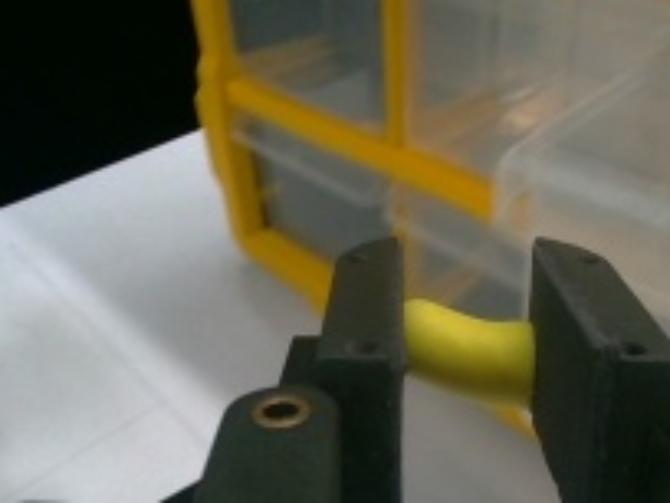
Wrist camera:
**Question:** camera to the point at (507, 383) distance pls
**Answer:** The point at (507, 383) lies at roughly 8.9cm from the camera.

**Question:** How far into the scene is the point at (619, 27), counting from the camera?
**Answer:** The camera is separated from the point at (619, 27) by 19.9cm.

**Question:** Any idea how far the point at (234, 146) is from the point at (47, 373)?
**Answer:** The point at (47, 373) lies at a distance from the point at (234, 146) of about 15.4cm.

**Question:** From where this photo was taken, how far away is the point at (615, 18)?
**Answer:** The scene depth at the point at (615, 18) is 19.8cm.

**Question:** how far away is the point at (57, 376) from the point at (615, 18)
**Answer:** Between the point at (615, 18) and the point at (57, 376), the distance is 31.9cm.

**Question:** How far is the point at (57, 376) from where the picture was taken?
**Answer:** Along the camera's viewing axis, the point at (57, 376) is 38.4cm out.

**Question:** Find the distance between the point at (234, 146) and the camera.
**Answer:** The z-distance from the camera to the point at (234, 146) is 39.9cm.

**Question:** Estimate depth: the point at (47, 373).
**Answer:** The distance between the lens and the point at (47, 373) is 38.6cm.

